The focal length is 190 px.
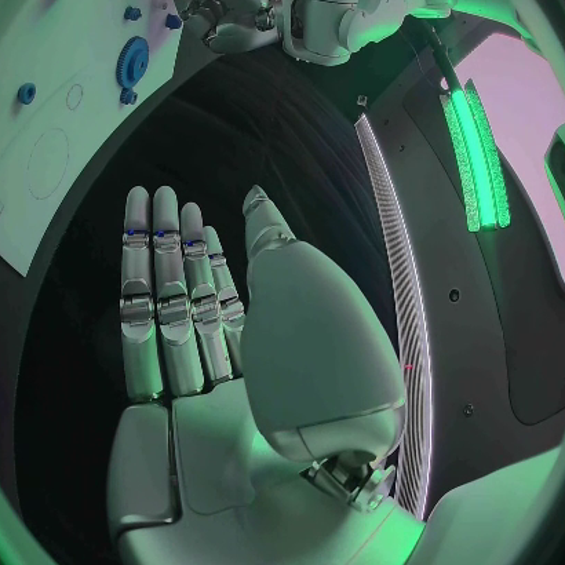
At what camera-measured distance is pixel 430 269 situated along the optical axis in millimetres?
1198

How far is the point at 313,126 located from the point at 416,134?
4.227ft

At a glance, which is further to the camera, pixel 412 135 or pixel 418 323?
pixel 412 135

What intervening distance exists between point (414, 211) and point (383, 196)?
363 millimetres

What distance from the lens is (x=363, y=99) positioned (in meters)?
2.227

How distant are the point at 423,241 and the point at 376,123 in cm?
175.6

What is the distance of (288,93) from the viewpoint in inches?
47.61

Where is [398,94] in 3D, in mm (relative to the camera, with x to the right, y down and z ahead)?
(1668, -2019, 1756)

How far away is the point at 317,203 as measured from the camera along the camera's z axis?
3.104 ft

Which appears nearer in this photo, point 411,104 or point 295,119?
point 295,119

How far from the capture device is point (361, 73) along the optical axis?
1934mm

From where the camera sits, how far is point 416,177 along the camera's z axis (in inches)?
56.86

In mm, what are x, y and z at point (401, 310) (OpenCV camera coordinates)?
(900, 179, 1247)

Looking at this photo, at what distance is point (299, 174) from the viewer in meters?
0.907

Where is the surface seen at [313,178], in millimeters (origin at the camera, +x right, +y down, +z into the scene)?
(184, -475, 993)

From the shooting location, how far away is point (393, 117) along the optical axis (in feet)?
5.987

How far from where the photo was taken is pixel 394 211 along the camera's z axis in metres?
1.553

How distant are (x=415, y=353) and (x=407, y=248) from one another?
69.3 centimetres

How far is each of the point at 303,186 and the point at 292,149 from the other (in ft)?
0.696

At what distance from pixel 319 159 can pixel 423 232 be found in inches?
40.45

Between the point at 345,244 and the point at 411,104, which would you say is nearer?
the point at 345,244
